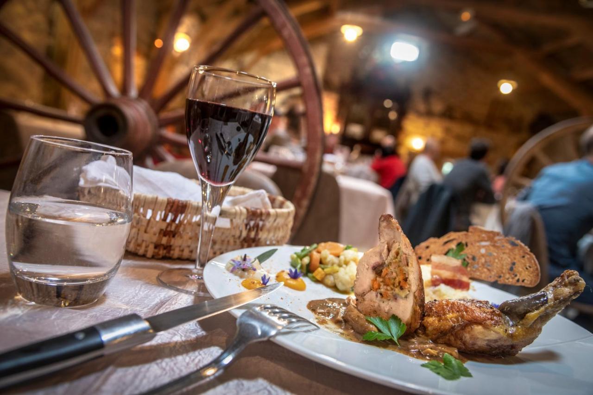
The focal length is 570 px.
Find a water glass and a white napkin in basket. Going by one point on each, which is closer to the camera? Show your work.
Water glass: at (67, 220), depth ≈ 34.7 cm
White napkin in basket: at (162, 185), depth ≈ 53.7 cm
Compare the depths: 34.7 < 53.7
Closer to the camera: water glass
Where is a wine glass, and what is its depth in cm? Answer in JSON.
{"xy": [220, 149], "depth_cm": 43.4}
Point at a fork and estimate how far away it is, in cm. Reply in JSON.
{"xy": [244, 336], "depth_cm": 33.5}
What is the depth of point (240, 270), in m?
0.443
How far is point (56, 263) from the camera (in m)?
0.345
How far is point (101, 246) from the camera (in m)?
0.353
